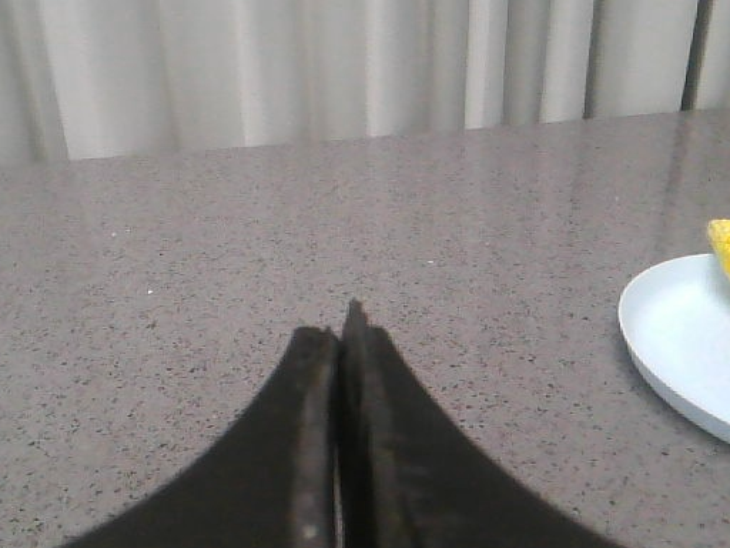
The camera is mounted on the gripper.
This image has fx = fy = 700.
What's the depth to the surface at x=217, y=523?
Answer: About 6.5 centimeters.
What's the range from the camera to the surface at x=84, y=505?
Answer: Looks like 32.3 centimeters.
Can you estimate how far the surface at x=117, y=140 is from the surface at x=280, y=34?
Answer: Approximately 19.7 centimeters.
